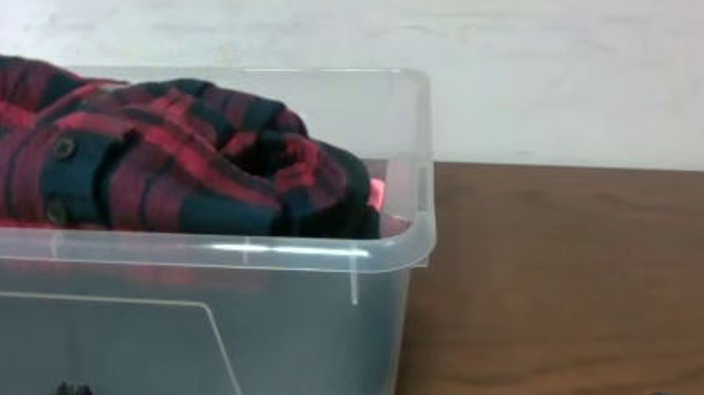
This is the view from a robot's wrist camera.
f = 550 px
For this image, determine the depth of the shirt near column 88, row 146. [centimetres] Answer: 21.7 centimetres
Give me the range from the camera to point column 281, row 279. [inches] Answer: 8.7 inches
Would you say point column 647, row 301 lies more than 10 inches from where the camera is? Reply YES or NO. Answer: YES
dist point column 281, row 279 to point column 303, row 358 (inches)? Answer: 2.0 inches
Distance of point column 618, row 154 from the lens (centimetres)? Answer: 59.1 centimetres
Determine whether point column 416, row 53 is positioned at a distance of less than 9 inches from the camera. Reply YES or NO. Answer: NO
